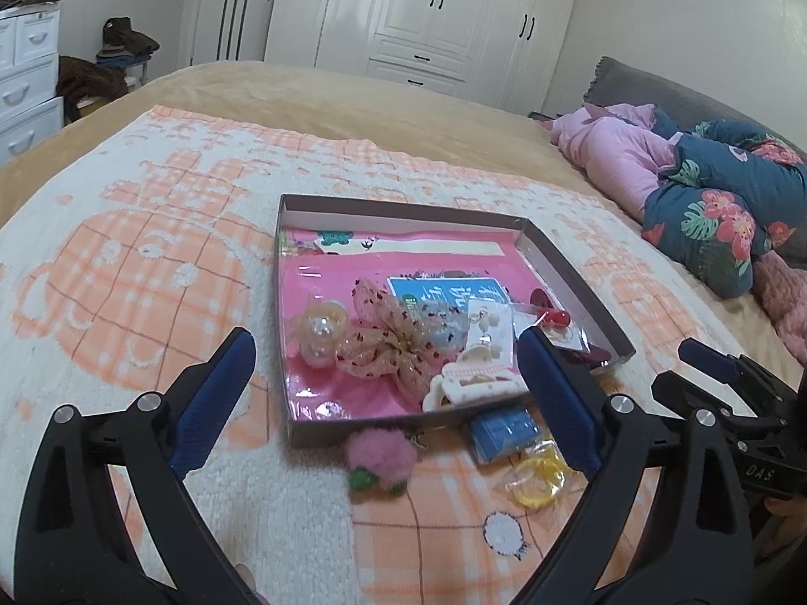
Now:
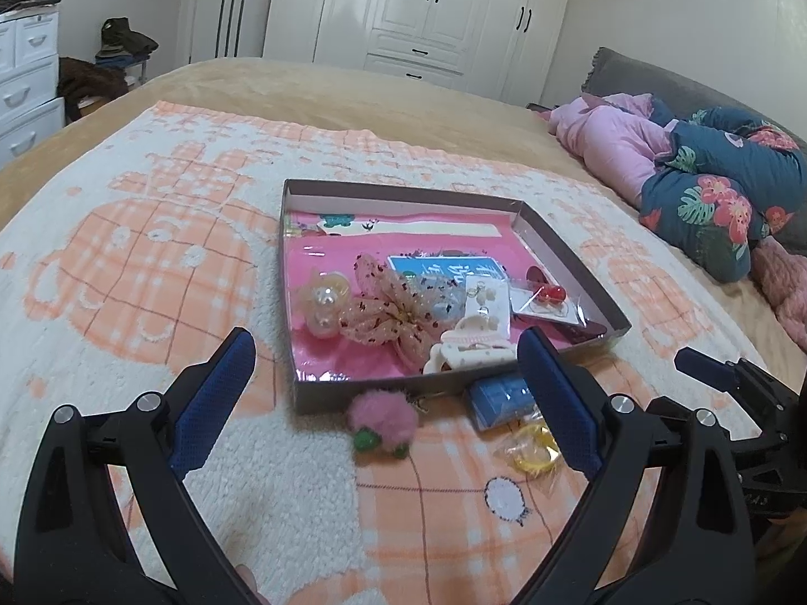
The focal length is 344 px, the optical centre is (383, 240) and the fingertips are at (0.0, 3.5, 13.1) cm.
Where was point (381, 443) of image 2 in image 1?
[378, 482]
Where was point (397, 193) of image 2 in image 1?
[398, 209]
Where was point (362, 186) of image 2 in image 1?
[361, 202]
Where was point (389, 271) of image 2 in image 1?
[389, 297]
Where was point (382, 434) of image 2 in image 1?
[379, 475]
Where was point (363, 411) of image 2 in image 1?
[360, 450]
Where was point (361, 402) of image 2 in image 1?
[358, 441]
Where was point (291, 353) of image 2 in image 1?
[285, 383]
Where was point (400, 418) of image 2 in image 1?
[399, 458]
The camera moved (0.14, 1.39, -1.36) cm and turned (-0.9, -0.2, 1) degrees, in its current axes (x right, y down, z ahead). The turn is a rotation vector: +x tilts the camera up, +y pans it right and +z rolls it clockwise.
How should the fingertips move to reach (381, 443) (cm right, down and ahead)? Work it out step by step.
Match in image 1: (378, 482)
Lens distortion: too large to triangulate
Depth by eye ≈ 15.9 cm
Right of the camera ≈ -0.1 cm
Down from the camera ≈ 10.7 cm
From the fingertips = (right, down, depth) - fingertips = (-0.1, 10.7, 15.9) - (0.0, 3.5, 13.1) = (-0.1, 7.2, 2.8) cm
Between the fingers? no
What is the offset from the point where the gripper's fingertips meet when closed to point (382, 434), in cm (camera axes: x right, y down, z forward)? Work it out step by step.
Match in image 1: (379, 475)
Lens distortion: too large to triangulate
Depth by eye ≈ 15.8 cm
Right of the camera ≈ -0.1 cm
Down from the camera ≈ 10.1 cm
From the fingertips = (right, down, depth) - fingertips = (-0.1, 10.1, 15.8) - (0.0, 3.5, 13.1) = (-0.1, 6.6, 2.7) cm
Between the fingers? no
